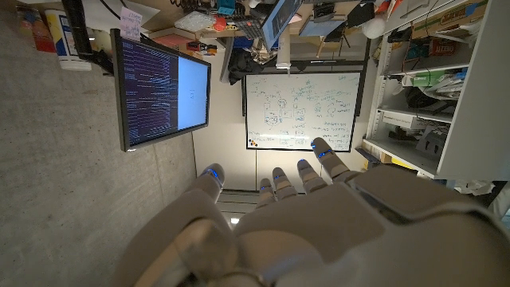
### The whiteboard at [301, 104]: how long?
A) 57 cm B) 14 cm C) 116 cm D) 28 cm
C

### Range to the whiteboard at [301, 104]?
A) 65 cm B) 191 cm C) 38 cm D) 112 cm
B

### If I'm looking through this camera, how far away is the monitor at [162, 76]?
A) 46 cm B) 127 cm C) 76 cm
C

